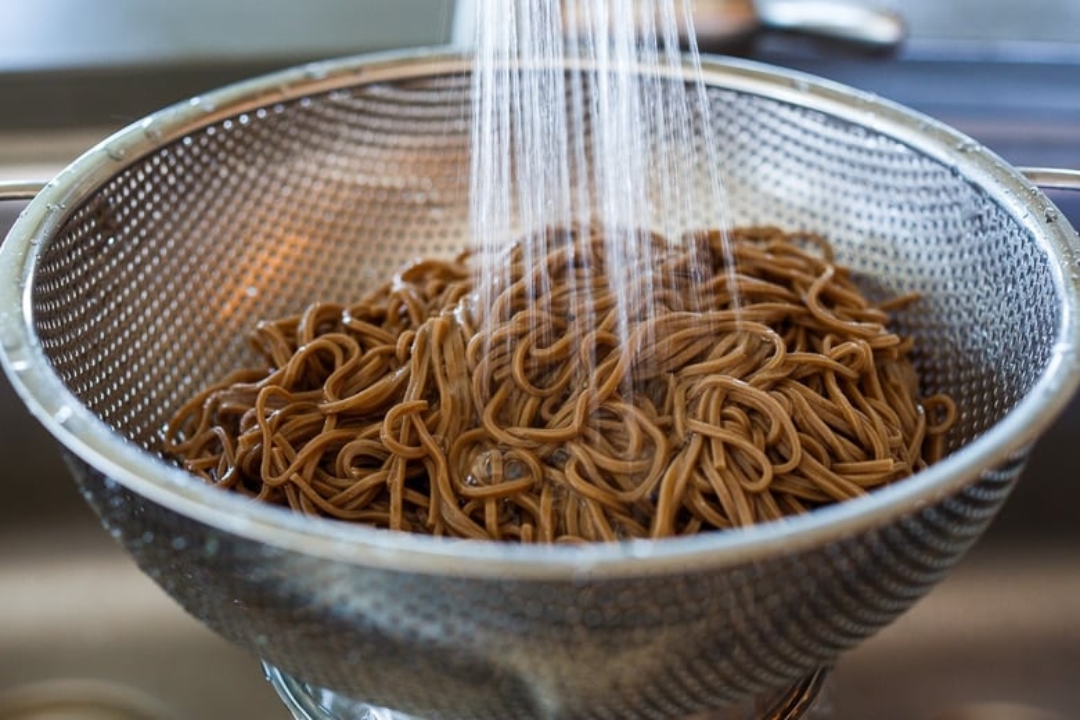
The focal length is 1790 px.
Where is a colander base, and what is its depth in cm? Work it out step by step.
Location: (362, 711)
Edge pixels: (283, 702), (823, 706)
Apparent size = sqrt((823 - 283)**2 + (706 - 702)**2) = 540 px
True size ~ 11.7 cm
Distance from the camera = focal length * true size / apparent size = 1790 * 11.7 / 540 = 38.8 cm
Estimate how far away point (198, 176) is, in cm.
41.8
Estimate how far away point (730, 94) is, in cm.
43.6
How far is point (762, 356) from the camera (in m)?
0.392
